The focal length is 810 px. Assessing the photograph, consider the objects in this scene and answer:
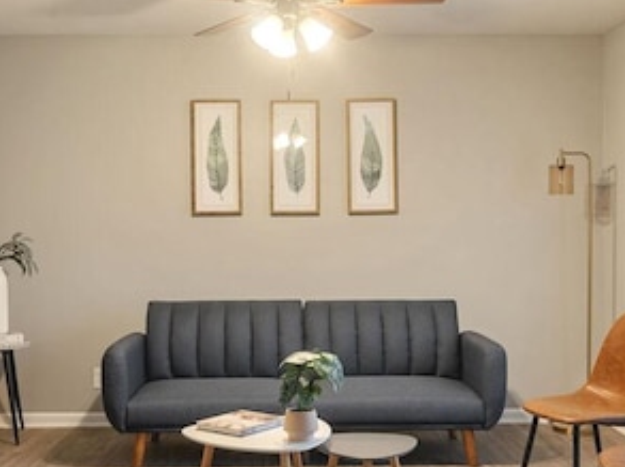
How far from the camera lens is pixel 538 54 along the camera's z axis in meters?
5.59

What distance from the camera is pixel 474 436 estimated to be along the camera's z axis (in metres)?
5.02

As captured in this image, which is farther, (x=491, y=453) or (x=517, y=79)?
(x=517, y=79)

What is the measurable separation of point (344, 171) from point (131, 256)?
156cm

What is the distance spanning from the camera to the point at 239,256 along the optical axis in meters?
5.50

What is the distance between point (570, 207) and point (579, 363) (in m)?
1.07

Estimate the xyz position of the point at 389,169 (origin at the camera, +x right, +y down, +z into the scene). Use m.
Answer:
(0.52, -0.44, 5.52)

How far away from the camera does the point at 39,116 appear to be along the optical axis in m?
5.46

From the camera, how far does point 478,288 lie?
5.55 meters

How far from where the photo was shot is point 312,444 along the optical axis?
3.04 meters

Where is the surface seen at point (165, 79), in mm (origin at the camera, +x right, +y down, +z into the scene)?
(-995, -1038, 5473)

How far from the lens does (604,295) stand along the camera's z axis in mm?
5471

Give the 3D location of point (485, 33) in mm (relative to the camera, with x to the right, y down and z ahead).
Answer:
(1172, -1361, 5520)

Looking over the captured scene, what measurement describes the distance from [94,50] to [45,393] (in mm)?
2339

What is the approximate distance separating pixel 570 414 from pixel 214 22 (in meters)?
3.18

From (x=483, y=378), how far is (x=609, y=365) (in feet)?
2.49

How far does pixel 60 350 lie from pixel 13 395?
1.57 feet

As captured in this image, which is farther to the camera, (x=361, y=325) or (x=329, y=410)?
(x=361, y=325)

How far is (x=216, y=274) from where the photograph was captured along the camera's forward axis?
5.49 m

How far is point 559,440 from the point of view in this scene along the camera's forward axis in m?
5.00
